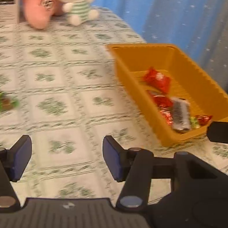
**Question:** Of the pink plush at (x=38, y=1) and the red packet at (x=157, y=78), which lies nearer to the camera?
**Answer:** the red packet

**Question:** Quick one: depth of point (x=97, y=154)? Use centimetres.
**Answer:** roughly 33.5 centimetres

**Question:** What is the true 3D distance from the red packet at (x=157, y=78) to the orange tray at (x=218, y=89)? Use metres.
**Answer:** roughly 0.144 metres

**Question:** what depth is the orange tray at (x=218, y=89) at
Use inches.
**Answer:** roughly 17.4 inches

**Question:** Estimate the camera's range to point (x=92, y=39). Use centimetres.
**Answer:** roughly 58.9 centimetres

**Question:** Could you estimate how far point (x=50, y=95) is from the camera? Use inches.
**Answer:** roughly 15.6 inches

